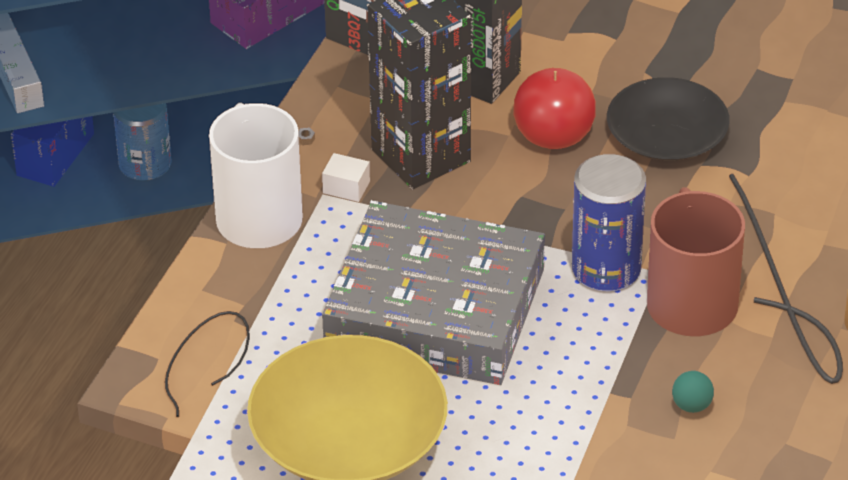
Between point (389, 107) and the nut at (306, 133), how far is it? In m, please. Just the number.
0.12

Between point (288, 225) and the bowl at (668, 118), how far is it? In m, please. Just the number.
0.41

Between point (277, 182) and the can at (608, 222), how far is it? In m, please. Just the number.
0.32

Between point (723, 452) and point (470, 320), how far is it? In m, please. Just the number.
0.26

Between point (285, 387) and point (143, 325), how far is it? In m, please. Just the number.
0.17

